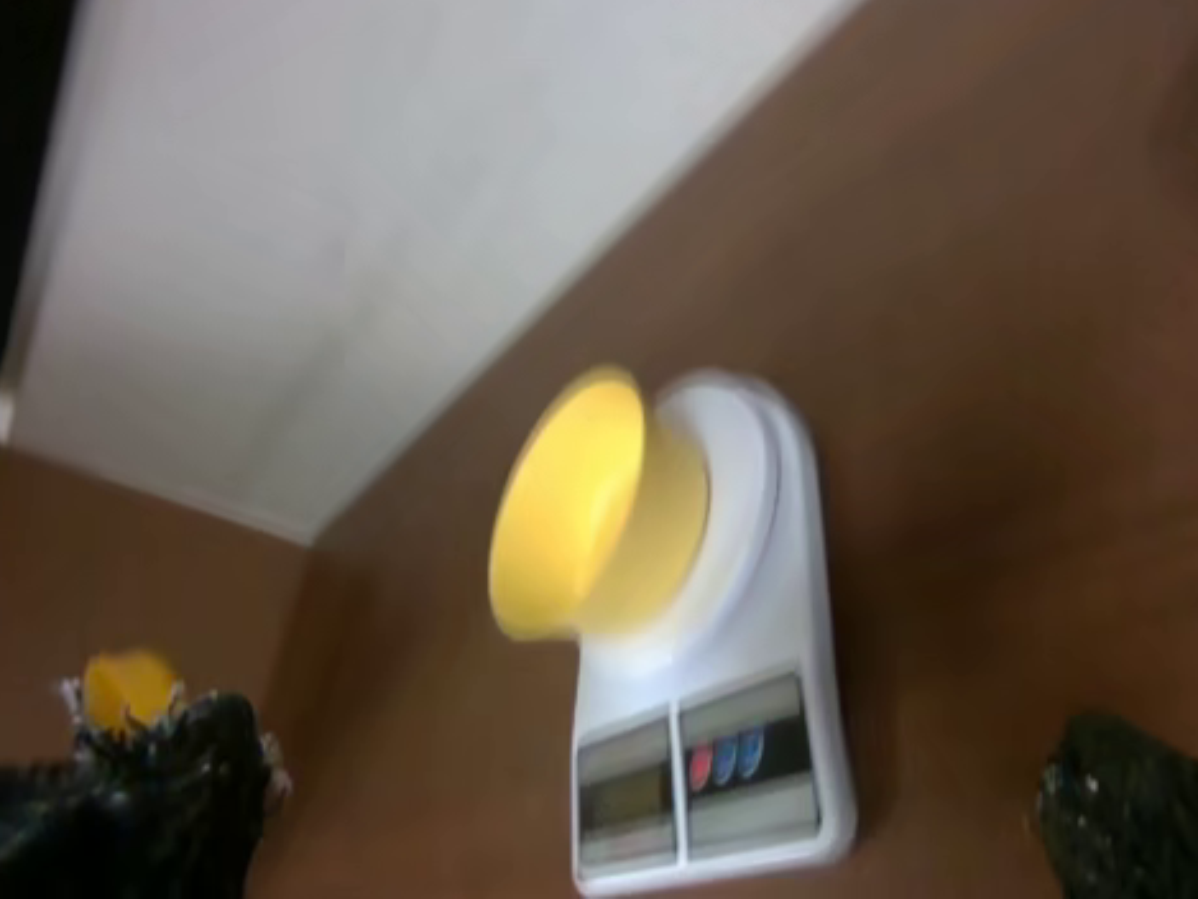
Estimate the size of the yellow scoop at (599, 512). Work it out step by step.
Real span ≈ 11.6 cm
Edges: (599, 369), (599, 634)
Span in pixels = 634 − 369 = 265 px
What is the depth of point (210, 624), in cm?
99.9
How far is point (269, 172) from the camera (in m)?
0.642
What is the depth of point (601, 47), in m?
0.551
